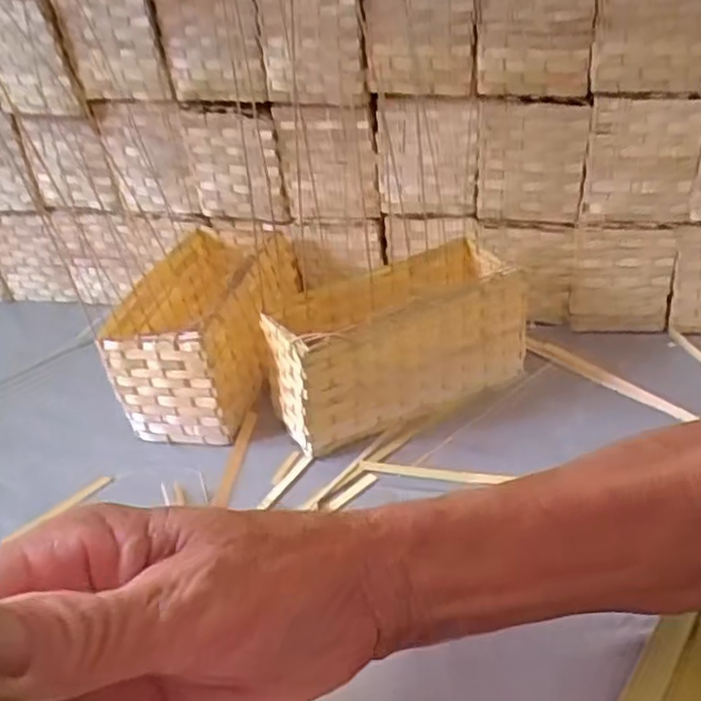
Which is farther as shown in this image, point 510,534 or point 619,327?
point 619,327

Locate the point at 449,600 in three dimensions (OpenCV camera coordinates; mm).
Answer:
(32, 81, 223)

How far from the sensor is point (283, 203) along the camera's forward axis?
1.482 metres

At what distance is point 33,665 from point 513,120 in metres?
1.259

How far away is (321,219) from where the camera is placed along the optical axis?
1.474 meters

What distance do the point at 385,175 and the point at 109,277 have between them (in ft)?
2.230

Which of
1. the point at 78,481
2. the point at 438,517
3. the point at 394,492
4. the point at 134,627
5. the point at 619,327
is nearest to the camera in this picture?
the point at 134,627

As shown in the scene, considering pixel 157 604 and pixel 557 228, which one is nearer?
pixel 157 604

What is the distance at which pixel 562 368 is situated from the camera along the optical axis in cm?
128.7

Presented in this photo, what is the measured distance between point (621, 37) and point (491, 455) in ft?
2.213

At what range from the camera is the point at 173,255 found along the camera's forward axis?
57.81 inches

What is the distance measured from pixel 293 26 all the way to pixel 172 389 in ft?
2.265

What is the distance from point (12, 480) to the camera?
4.043ft

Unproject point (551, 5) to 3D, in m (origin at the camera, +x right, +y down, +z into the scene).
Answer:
(0.312, -0.526, 1.143)

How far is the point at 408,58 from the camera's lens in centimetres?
130.5

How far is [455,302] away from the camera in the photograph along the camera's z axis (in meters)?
1.148

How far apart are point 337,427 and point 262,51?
2.360 ft

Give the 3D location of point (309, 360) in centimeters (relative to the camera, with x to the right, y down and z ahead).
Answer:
(-5.9, 1.7, 107.6)

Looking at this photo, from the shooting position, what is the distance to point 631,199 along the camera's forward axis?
4.090ft

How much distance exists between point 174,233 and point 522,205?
2.392 feet

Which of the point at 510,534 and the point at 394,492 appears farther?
the point at 394,492

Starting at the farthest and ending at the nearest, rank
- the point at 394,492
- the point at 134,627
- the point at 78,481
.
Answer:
the point at 78,481 > the point at 394,492 > the point at 134,627

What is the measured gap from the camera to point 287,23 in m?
1.365
